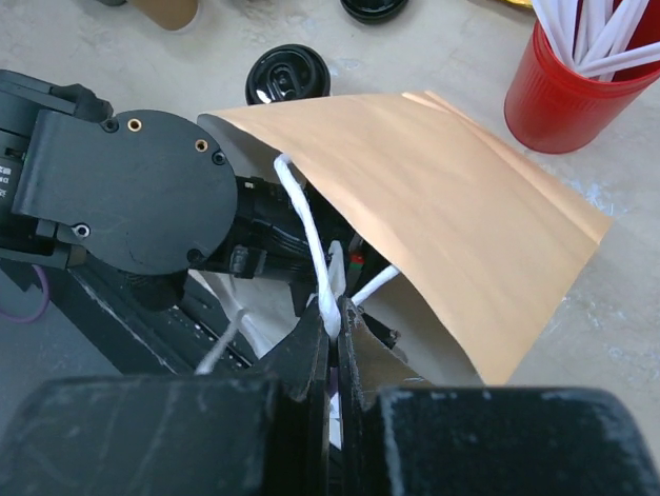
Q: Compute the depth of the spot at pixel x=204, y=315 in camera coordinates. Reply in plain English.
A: It's about 51.3 centimetres away.
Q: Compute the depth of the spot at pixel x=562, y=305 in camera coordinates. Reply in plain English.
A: It's about 42.2 centimetres away.
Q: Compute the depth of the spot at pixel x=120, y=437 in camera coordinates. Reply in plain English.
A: It's about 3.1 centimetres away.
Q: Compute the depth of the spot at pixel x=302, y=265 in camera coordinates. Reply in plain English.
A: It's about 23.5 centimetres away.
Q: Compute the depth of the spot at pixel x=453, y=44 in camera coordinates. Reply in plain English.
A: It's about 48.3 centimetres away.
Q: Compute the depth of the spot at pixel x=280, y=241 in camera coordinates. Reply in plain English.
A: It's about 22.4 centimetres away.
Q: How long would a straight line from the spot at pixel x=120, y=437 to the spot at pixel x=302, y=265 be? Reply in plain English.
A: roughly 20.5 centimetres
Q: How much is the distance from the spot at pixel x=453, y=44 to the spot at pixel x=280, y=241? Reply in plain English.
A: My estimate is 38.9 centimetres.
